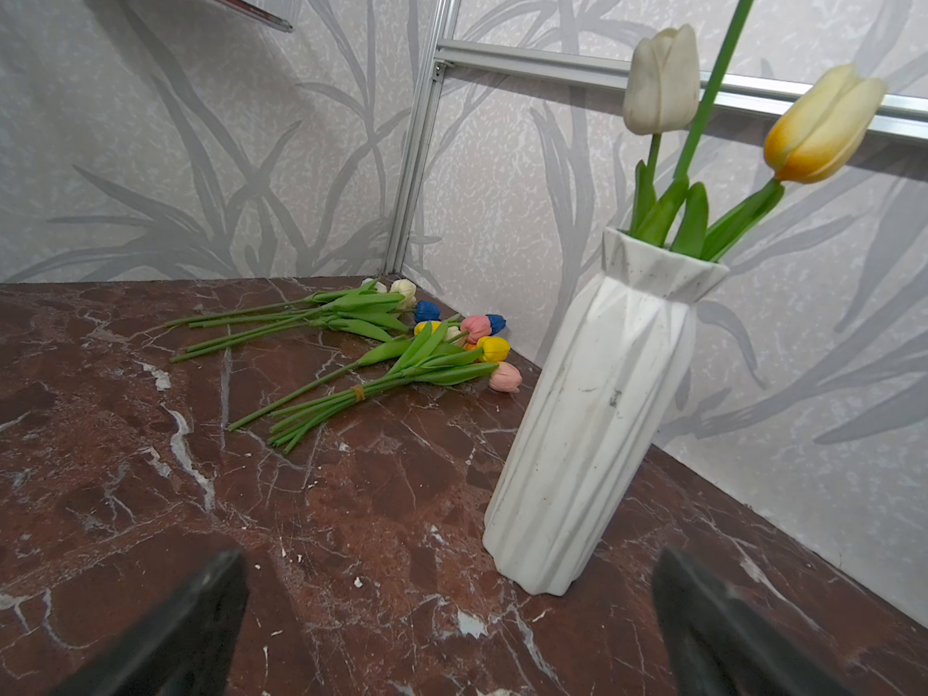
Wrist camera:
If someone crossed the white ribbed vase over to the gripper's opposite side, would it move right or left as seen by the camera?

Left

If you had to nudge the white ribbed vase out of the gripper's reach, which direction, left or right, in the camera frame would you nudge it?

Right

